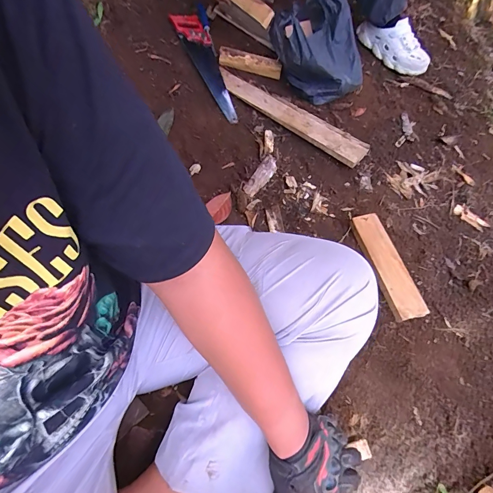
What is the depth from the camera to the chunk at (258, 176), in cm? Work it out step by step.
Edge pixels: (274, 158), (247, 195)
Actual size parallel to the image plane ≈ 11.2 cm
Size in the image = √((274 - 247)² + (195 - 158)²) = 46 px
Focal length ≈ 340 px
Depth = focal length × actual size / size in the image = 340 × 11.2 / 46 = 82.8 cm
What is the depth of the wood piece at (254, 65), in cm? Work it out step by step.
Edge pixels: (219, 55), (281, 71)
Actual size parallel to the image plane ≈ 19.8 cm
Size in the image = √((281 - 219)² + (71 - 55)²) = 64 px
Depth = focal length × actual size / size in the image = 340 × 19.8 / 64 = 105.2 cm
